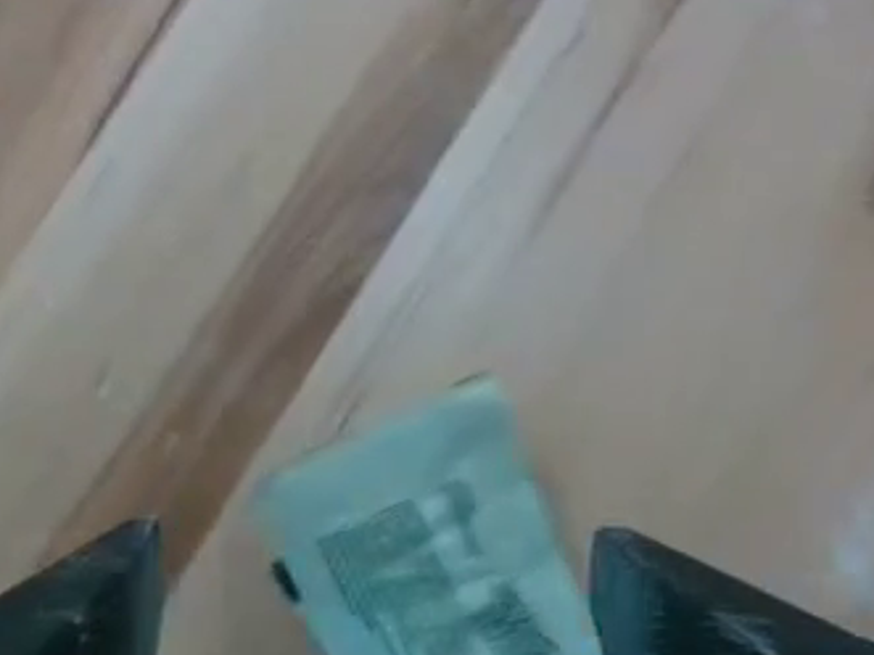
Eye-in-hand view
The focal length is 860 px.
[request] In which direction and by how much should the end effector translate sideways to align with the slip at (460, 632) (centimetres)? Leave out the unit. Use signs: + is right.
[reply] +1.1
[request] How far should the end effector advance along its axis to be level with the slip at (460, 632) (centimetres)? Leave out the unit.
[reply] 0.7
